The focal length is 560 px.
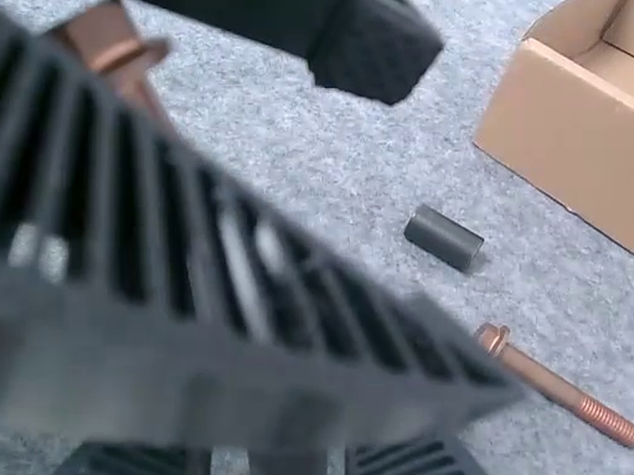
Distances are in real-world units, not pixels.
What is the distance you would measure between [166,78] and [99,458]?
26.5 cm

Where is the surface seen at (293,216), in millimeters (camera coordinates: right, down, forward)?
(-11, -10, 271)

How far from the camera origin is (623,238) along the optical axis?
0.29 meters

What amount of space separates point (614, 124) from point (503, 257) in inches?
3.12

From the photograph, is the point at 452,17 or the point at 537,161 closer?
the point at 537,161

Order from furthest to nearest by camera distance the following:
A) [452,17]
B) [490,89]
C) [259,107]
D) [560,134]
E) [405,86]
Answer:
[452,17], [490,89], [259,107], [560,134], [405,86]

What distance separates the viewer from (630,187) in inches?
10.78

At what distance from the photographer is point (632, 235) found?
11.29 inches

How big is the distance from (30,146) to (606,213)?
30.1 centimetres

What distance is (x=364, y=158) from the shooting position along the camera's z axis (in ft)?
0.99

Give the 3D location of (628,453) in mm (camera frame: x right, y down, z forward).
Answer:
(126, 87, 226)

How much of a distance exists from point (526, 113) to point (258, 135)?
0.460 feet

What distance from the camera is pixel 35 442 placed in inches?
7.59

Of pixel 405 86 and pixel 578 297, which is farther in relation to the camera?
pixel 578 297

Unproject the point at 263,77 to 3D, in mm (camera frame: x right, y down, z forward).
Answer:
(-31, -93, 328)

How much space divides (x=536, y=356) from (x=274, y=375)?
0.745ft

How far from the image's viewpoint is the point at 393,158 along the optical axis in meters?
0.31

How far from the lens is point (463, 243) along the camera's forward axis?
0.838 ft

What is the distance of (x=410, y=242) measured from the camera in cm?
27.3

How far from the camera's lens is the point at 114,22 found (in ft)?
0.26

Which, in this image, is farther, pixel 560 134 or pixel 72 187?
pixel 560 134

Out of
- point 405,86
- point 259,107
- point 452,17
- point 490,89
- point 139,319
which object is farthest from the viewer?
point 452,17

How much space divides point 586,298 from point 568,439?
2.95 inches
